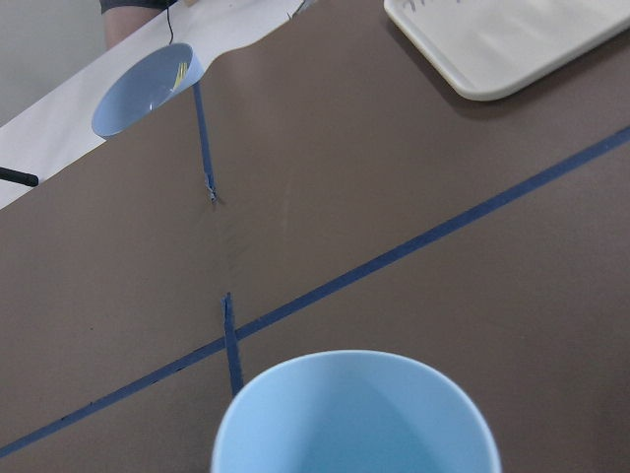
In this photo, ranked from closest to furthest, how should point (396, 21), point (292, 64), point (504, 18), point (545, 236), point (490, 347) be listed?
1. point (490, 347)
2. point (545, 236)
3. point (504, 18)
4. point (396, 21)
5. point (292, 64)

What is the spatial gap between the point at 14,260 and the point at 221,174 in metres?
0.289

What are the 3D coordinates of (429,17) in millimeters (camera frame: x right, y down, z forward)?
(128, -249, 514)

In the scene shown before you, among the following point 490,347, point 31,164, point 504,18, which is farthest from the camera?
point 31,164

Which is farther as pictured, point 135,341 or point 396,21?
point 396,21

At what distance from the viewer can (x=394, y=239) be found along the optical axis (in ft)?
1.131

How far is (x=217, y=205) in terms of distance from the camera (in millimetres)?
460

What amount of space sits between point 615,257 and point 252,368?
242mm

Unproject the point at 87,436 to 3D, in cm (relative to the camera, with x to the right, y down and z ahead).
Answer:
(-17.1, 14.8, 34.2)

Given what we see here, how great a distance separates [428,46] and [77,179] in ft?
1.585

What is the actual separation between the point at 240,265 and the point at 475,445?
279mm

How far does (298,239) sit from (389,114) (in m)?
0.158

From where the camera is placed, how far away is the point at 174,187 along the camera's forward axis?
513 mm

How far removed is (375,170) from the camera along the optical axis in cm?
40.0

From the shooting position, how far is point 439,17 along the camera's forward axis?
0.506 metres

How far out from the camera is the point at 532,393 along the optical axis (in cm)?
24.3

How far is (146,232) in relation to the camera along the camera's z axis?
481 millimetres

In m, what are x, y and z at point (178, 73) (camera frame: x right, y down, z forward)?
(-0.226, -0.274, 0.758)

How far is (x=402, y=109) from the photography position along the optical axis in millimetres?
438

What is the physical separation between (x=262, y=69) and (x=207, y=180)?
20.6cm

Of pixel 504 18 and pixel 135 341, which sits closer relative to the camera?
pixel 135 341

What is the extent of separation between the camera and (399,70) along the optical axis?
48.1cm

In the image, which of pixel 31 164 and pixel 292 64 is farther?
pixel 31 164
